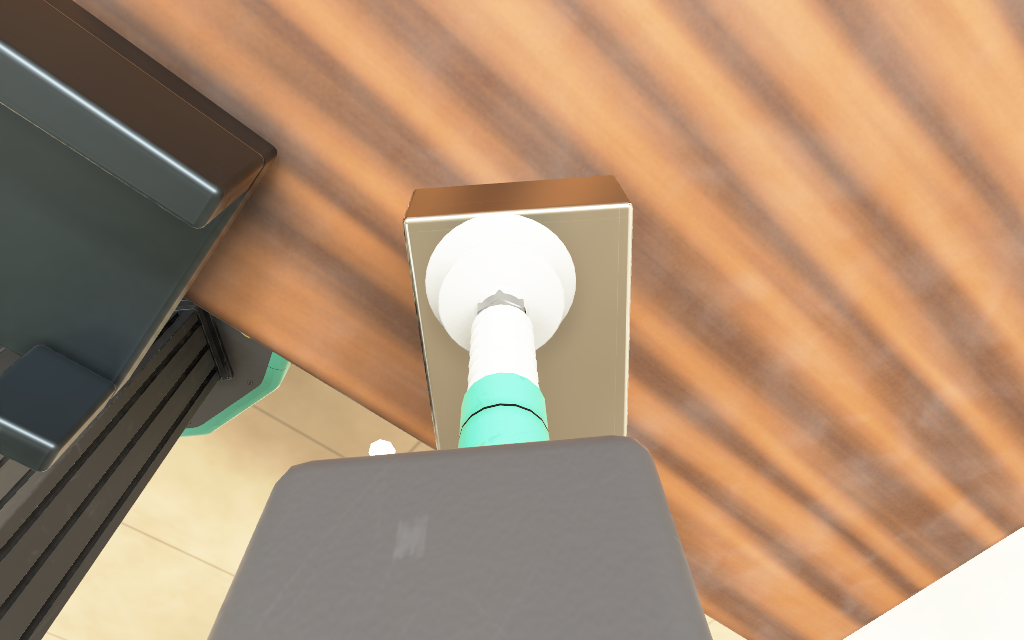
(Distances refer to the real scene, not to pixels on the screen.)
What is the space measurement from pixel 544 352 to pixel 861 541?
0.276 m

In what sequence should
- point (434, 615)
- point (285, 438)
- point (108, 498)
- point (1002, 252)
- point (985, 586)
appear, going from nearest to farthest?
1. point (434, 615)
2. point (1002, 252)
3. point (108, 498)
4. point (285, 438)
5. point (985, 586)

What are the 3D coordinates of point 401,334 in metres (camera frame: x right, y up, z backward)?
(-0.051, -0.007, -0.294)

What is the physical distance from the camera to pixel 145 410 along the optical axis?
0.722 m

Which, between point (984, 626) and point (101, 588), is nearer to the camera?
point (984, 626)

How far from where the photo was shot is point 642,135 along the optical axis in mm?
254

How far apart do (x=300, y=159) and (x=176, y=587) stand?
1568mm

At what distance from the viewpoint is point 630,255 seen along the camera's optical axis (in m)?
0.188

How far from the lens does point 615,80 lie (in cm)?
24.4

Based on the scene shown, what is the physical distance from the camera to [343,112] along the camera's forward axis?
247 mm

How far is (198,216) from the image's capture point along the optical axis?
0.198m

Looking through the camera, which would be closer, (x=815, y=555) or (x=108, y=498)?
(x=815, y=555)

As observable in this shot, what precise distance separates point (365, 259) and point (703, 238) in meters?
0.146

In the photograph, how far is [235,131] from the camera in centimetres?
23.6

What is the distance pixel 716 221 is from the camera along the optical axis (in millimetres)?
272

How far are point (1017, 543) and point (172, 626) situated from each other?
194.6cm

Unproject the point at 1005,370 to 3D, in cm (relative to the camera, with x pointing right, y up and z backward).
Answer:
(24.1, -2.5, -31.3)

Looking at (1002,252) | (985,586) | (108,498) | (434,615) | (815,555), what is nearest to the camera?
(434,615)

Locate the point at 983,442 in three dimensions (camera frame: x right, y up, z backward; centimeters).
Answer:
(24.6, -6.4, -33.4)

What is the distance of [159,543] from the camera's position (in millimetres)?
1416

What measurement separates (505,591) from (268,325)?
273mm

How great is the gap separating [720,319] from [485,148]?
0.133 metres

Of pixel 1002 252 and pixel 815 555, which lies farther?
pixel 815 555
